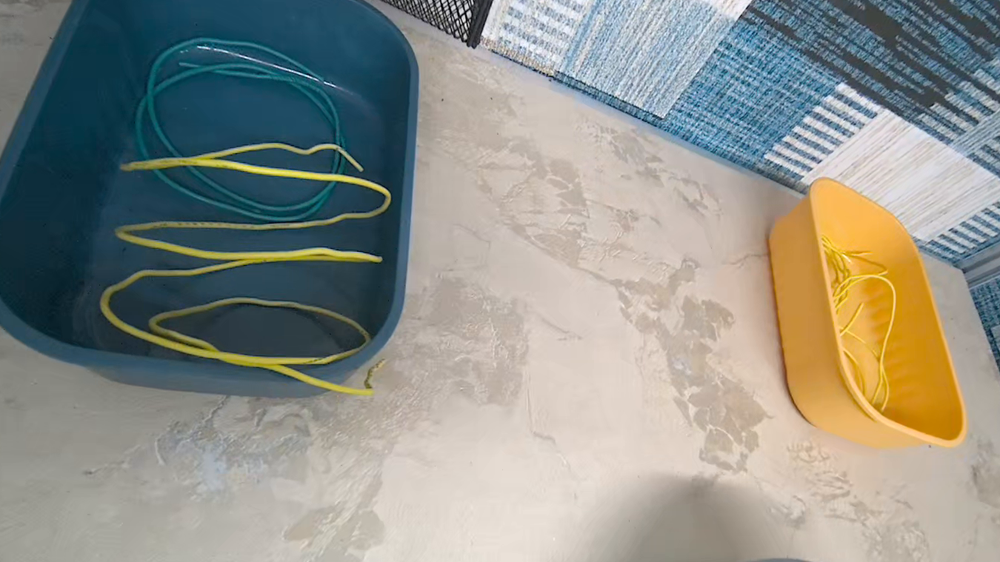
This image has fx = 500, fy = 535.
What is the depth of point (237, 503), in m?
0.251
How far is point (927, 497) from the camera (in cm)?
49.3
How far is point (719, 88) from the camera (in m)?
0.517
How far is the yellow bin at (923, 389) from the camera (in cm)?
44.6
